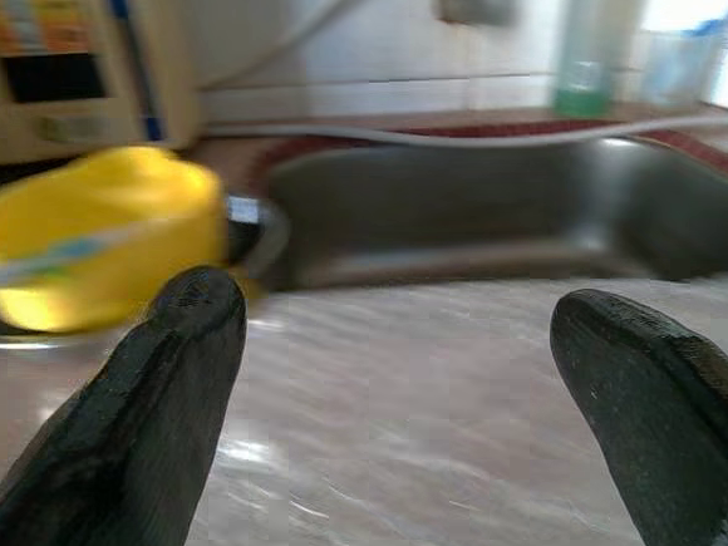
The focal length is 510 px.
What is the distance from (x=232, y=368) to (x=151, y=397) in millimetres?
32

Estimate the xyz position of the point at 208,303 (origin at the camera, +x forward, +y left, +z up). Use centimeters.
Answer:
(8.5, 2.6, -0.5)

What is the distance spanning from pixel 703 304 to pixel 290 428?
172 millimetres

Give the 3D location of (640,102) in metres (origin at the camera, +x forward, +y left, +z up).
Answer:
(0.557, -0.309, 0.191)

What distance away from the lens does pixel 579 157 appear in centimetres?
52.4

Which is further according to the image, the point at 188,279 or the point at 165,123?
the point at 165,123

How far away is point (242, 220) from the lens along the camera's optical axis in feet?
0.944

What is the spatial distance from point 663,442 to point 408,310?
0.140 metres

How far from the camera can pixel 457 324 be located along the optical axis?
0.198 m

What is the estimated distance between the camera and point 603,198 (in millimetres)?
542

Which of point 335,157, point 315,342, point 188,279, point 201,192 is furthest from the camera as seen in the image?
point 335,157

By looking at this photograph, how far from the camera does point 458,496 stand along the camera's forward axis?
13.8cm

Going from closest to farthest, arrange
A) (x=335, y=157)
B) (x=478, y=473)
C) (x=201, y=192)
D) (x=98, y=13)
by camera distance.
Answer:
(x=478, y=473) → (x=201, y=192) → (x=98, y=13) → (x=335, y=157)

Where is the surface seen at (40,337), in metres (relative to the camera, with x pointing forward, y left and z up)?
(0.204, 0.130, -0.026)

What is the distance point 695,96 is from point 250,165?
0.478 metres

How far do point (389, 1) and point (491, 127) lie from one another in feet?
0.551

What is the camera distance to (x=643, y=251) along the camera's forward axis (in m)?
0.521

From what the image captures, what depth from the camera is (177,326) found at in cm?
7.4

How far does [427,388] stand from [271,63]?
0.475m

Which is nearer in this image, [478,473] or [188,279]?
[188,279]

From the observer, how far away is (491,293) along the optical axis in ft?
0.705

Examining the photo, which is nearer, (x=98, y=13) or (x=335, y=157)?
(x=98, y=13)

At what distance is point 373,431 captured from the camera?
0.156 meters
